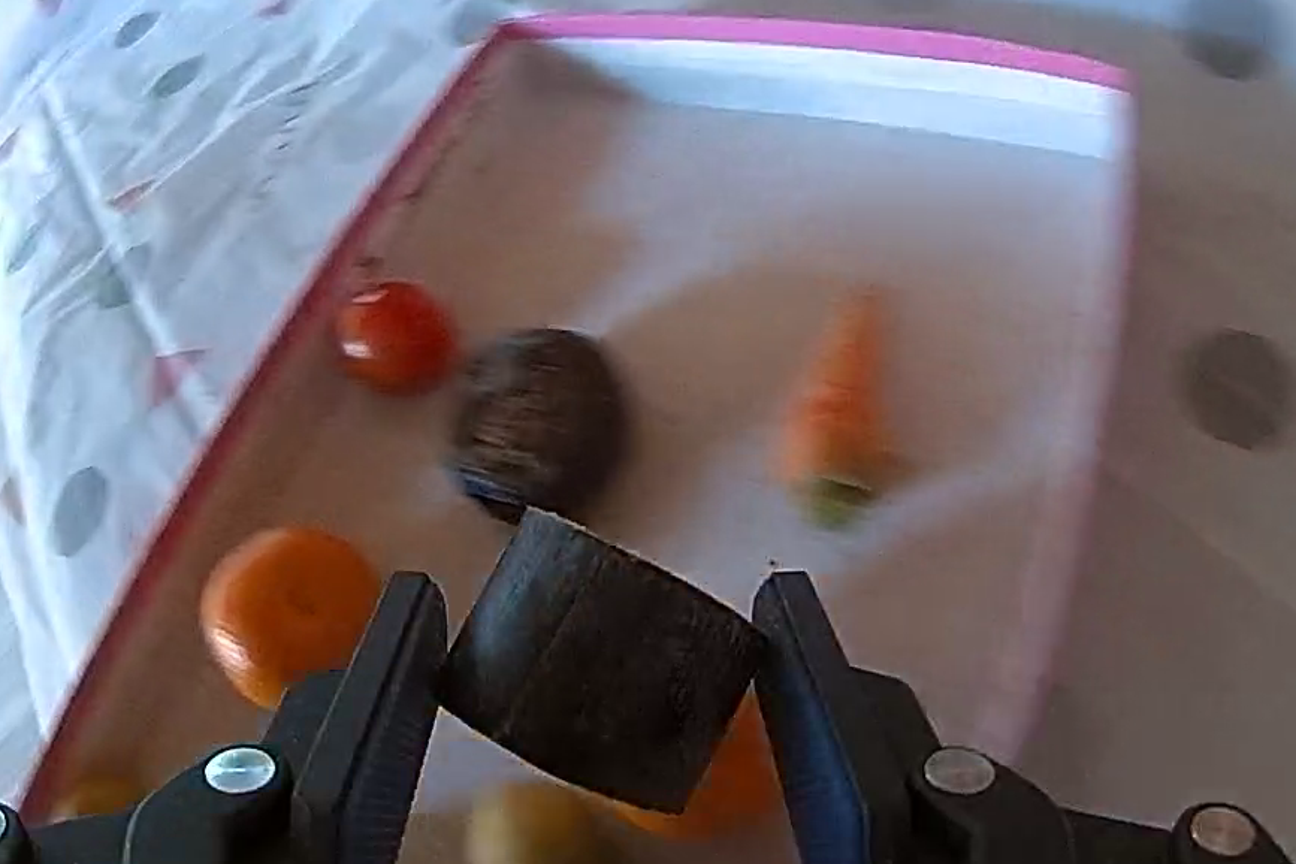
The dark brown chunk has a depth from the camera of 10 cm.
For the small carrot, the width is 2 cm.
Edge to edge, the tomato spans 3 cm.
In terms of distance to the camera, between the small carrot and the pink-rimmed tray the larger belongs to the pink-rimmed tray.
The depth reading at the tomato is 23 cm.
